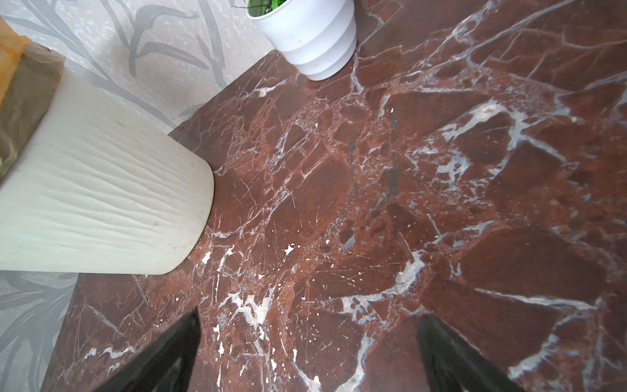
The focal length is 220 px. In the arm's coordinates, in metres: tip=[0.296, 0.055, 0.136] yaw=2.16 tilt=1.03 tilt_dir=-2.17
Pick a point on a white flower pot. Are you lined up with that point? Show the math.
White flower pot: pixel (310, 29)
Going straight down, the gripper lands at: (380, 318)
Gap right in the image ≈ -0.015 m
Gap up in the image ≈ 0.282 m
Image right, in the arm's axes = (cos(yaw), sin(yaw)) = (cos(2.16), sin(2.16)) = (-0.556, 0.831)
Image up, in the arm's axes = (-sin(yaw), cos(yaw)) = (-0.831, -0.556)
Move = gap right × image right + gap up × image up = -0.015 × (-0.556, 0.831) + 0.282 × (-0.831, -0.556) = (-0.226, -0.169) m
Goal = tip + move = (0.296, 0.055) + (-0.226, -0.169) = (0.070, -0.114) m
Distance to move = √((-0.226)² + (-0.169)²) = 0.282 m
Lined up (within 0.02 m)? 0.282 ≥ 0.02, so no
